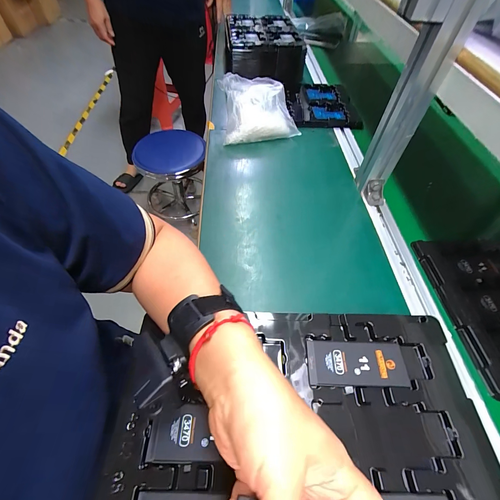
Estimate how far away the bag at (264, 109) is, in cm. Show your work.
Edges: (225, 133), (300, 133)
True size ≈ 17.2 cm
Size in pixels = 300 - 225 = 75 px
Focal length ≈ 260 px
Distance = focal length · true size / size in pixels = 260 · 17.2 / 75 = 59.6 cm
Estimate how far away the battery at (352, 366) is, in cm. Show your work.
Edges: (307, 363), (406, 365)
True size ≈ 10.2 cm
Size in pixels = √((406 - 307)² + (365 - 363)²) = 99 px
Distance = focal length · true size / size in pixels = 260 · 10.2 / 99 = 26.8 cm
